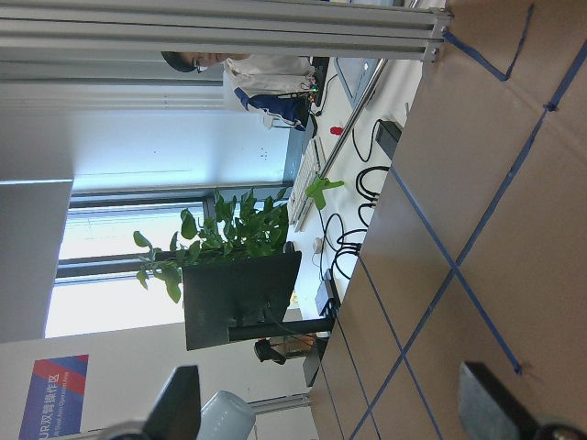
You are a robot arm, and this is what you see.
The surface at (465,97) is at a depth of 21.9 inches.
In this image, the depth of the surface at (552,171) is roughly 17.1 inches.
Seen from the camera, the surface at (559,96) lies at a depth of 16.6 inches.
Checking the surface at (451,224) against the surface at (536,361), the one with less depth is the surface at (536,361).
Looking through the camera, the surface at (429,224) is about 25.9 inches away.
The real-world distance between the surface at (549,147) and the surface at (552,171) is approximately 1.0 inches.
